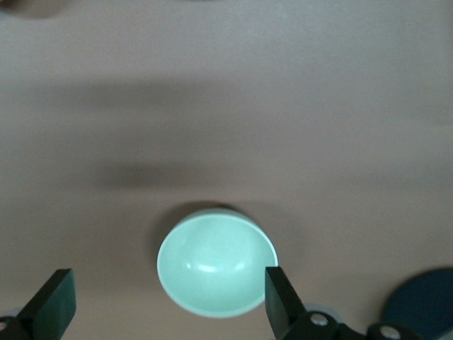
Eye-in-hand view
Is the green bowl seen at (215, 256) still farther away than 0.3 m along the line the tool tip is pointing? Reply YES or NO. NO
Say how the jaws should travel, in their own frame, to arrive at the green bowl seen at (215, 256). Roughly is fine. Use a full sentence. In the end effector's own frame, reaching the green bowl seen at (215, 256) takes a move of 0.04 m to the right, 0.10 m down and 0.24 m forward.
